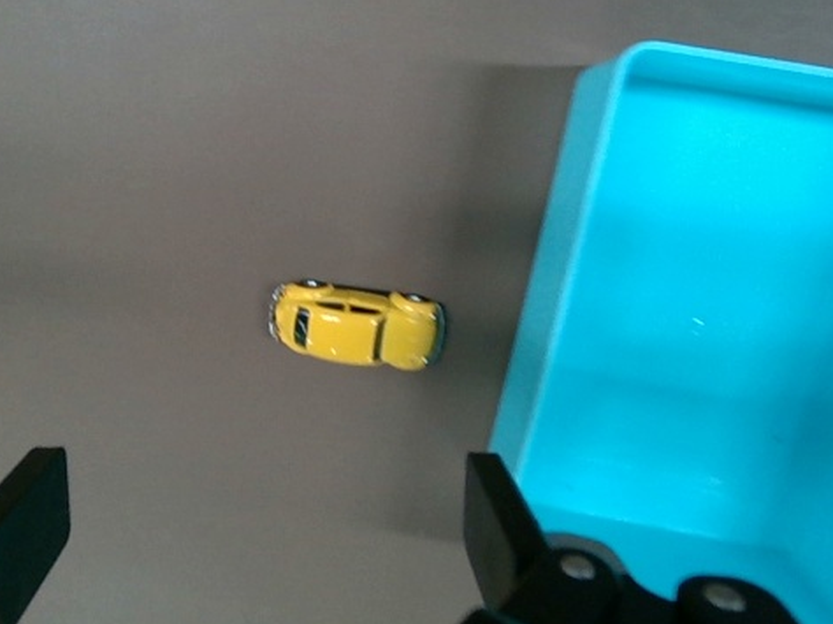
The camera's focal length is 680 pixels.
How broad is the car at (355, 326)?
The car at (355, 326) is approximately 48 millimetres in width.
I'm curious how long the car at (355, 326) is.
The true length of the car at (355, 326), not its pixel size, is 115 millimetres.
